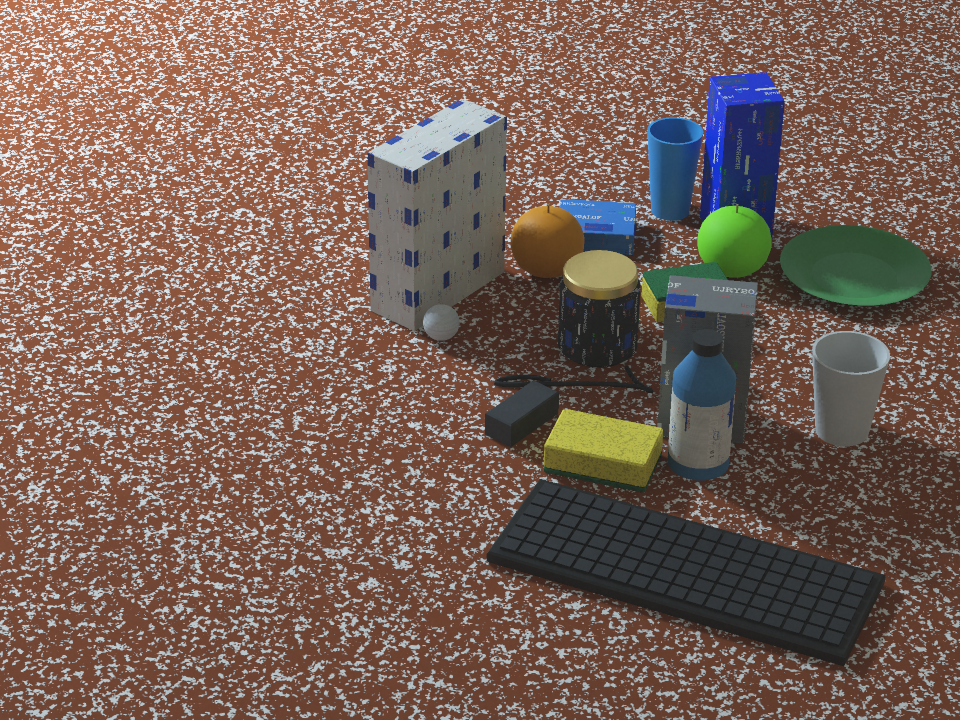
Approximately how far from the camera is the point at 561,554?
229.9cm

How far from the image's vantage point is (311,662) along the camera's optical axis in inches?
86.39

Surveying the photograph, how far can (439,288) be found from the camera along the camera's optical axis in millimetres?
2650

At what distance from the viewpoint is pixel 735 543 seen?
2.315 metres

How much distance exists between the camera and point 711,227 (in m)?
2.704

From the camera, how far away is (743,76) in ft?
8.991

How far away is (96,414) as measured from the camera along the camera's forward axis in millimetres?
2510

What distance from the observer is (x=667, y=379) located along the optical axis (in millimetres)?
2445

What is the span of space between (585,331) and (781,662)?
500 millimetres

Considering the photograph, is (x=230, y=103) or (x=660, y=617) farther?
(x=230, y=103)

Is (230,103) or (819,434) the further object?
(230,103)

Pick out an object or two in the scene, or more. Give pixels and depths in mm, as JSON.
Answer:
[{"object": "box", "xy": [742, 145], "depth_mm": 2716}, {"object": "cup", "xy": [847, 385], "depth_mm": 2420}]

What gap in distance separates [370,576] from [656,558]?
27.4 cm

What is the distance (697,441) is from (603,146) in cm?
68.7

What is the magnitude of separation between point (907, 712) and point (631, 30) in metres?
1.352

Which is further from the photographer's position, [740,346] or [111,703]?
[740,346]

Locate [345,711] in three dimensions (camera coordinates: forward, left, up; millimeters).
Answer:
(2141, 120, -313)

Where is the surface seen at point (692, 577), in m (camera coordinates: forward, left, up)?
(2.272, -0.201, -0.206)
